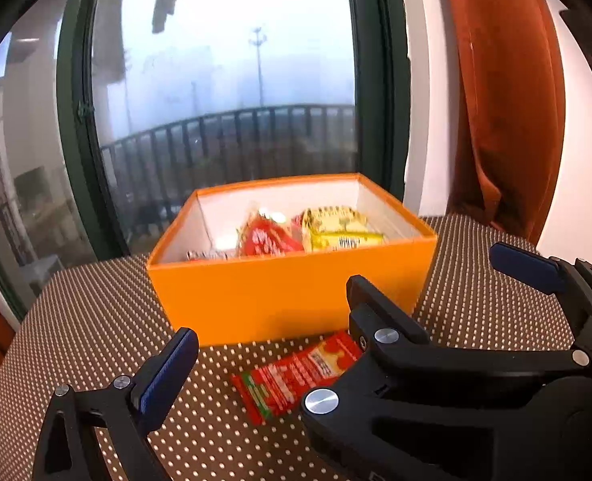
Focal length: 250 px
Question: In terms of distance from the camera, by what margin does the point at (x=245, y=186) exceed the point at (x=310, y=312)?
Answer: 16.4 centimeters more distance.

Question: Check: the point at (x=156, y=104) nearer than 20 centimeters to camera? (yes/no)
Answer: No

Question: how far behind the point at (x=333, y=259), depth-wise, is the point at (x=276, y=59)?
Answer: About 27.0 centimeters further away.

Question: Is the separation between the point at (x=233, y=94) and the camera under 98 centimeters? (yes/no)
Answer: Yes

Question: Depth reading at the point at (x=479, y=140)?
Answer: Approximately 40.5 centimeters.

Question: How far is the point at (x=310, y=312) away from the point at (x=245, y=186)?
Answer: Estimated: 25.4 centimeters.

